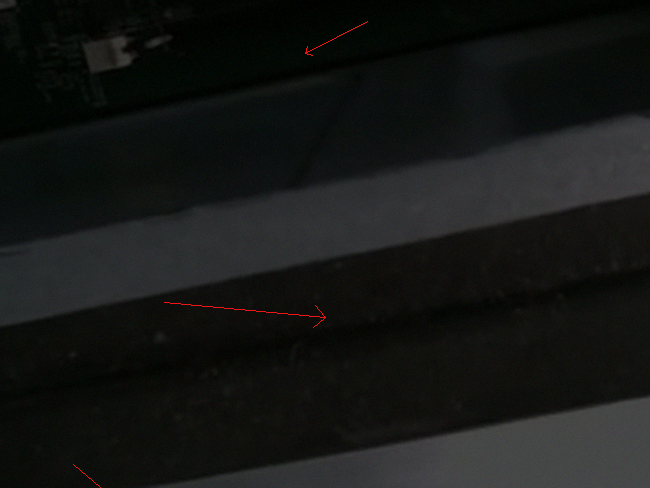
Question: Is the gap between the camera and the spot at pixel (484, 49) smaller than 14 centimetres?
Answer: no

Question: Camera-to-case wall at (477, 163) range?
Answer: 5.8 centimetres

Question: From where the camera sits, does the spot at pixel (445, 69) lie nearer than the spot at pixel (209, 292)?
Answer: no

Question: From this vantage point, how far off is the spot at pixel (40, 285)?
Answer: 6.4 centimetres

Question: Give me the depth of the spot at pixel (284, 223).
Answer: 6.0 centimetres

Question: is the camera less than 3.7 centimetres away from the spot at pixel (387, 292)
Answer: no

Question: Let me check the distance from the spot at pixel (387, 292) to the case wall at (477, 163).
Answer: 1.0 centimetres

